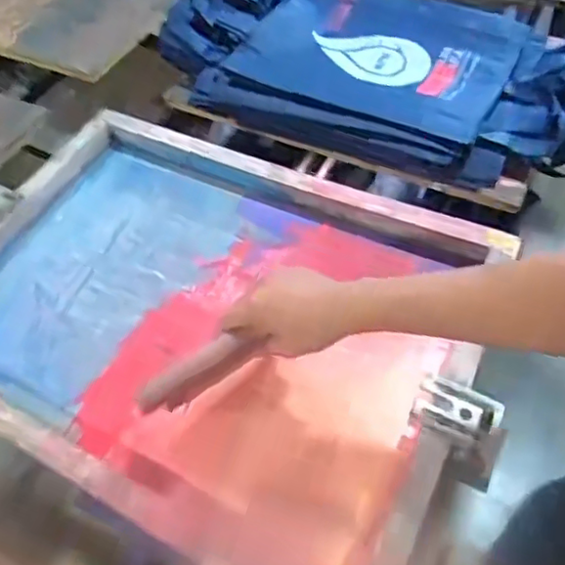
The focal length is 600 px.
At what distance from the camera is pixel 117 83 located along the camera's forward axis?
118.7cm

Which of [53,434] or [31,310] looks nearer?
[53,434]

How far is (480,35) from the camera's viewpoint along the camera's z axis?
2.944 feet

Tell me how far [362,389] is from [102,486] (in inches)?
11.01

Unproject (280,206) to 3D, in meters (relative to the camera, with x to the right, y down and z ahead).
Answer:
(-0.002, -0.105, 0.812)

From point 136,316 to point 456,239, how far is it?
410mm

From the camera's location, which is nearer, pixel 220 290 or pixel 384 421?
pixel 384 421

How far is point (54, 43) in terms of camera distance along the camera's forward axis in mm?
1260

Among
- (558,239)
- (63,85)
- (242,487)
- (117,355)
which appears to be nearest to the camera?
(242,487)

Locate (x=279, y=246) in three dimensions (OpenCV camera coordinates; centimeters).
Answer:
(-0.4, -4.9, 78.7)

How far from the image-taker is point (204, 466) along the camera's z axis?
65.5 cm

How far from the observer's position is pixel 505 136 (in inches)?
31.78

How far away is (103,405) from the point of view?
2.333 ft

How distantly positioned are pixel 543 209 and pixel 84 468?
1540mm

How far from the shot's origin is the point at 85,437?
68.0 cm

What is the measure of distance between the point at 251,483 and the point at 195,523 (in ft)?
0.21

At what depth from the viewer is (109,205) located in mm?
858

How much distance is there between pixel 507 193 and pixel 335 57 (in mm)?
343

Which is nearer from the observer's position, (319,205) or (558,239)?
(319,205)

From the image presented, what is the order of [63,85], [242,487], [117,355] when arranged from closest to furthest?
[242,487], [117,355], [63,85]

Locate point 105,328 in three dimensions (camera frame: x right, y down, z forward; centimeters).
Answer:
(-21.9, 5.3, 77.1)

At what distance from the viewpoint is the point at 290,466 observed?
0.65 m

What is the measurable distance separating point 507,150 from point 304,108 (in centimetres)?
29.3
